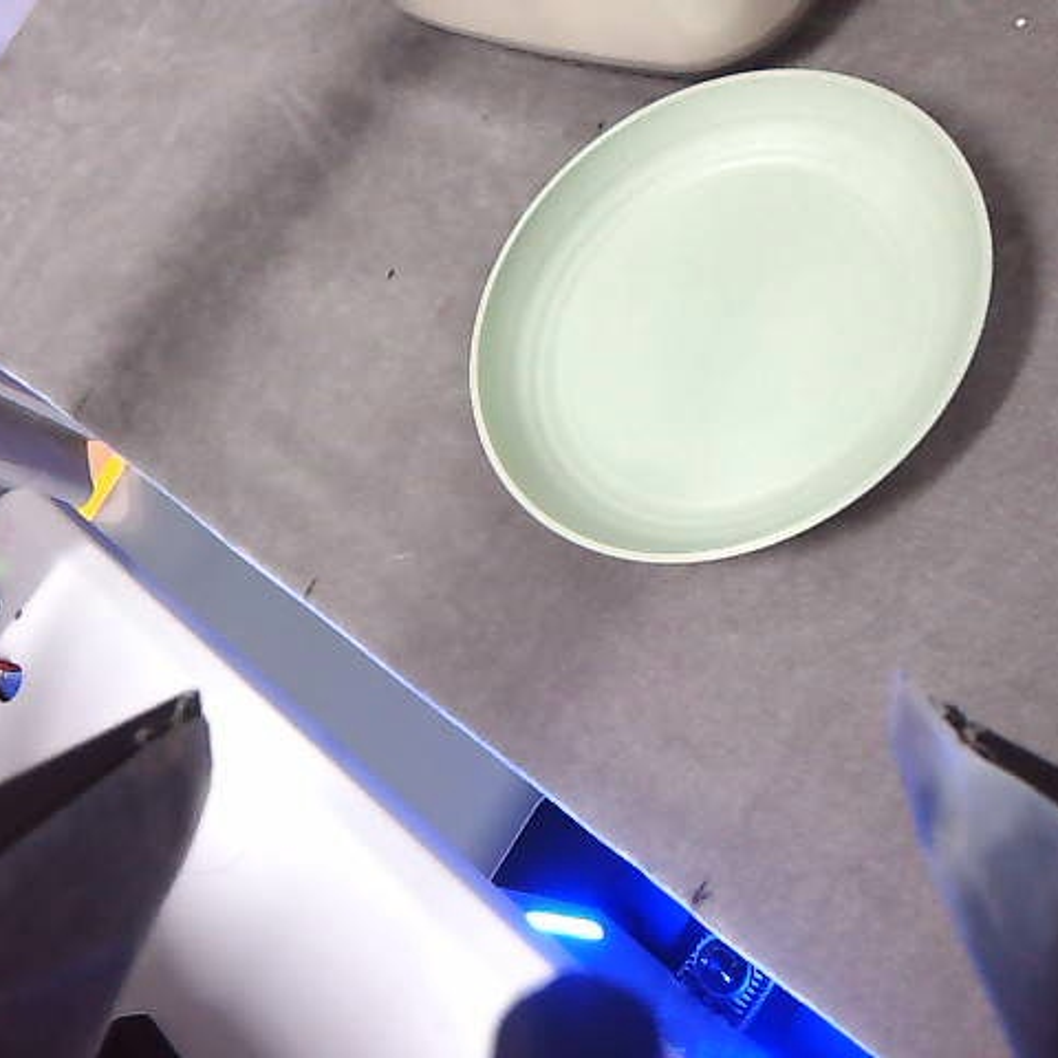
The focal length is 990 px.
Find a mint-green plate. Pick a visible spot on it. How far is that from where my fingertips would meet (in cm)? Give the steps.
Where the fingertips would meet: pixel (561, 717), depth ≈ 13.4 cm
Mint-green plate: pixel (732, 309), depth ≈ 38.8 cm
Forward = object depth − fingertip depth = 38.8 − 13.4 = 25.4 cm
Right of the fingertips ≈ 6.7 cm
Down from the fingertips ≈ -11.0 cm
Total distance = √(forward² + right² + down²) = √(25.4² + 6.7² + (-11.0)²) = 28.5 cm
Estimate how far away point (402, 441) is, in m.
0.450
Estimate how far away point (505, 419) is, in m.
0.403
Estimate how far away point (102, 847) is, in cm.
10.2
